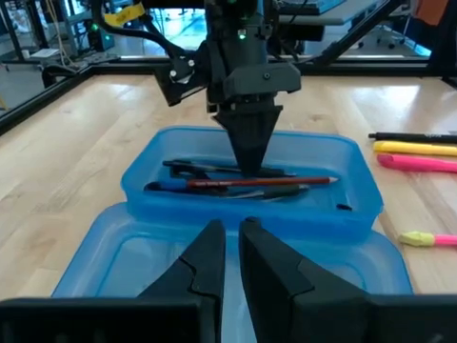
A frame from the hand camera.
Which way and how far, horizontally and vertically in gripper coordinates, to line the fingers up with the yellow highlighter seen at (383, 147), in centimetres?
The gripper should go 21.3 centimetres to the right and 4.0 centimetres down.
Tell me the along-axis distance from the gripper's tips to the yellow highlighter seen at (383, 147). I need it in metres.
Approximately 0.266 metres.
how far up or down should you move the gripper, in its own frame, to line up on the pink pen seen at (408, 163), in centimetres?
The up/down offset of the pink pen seen at (408, 163) from the tool axis, in the gripper frame, is 4.8 centimetres down.
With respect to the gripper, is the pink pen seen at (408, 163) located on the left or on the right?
The pink pen seen at (408, 163)? right.
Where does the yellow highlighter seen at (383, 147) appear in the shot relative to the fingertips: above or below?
The yellow highlighter seen at (383, 147) appears above the fingertips in the shot.
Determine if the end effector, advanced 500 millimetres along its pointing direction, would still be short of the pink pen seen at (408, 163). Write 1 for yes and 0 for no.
0
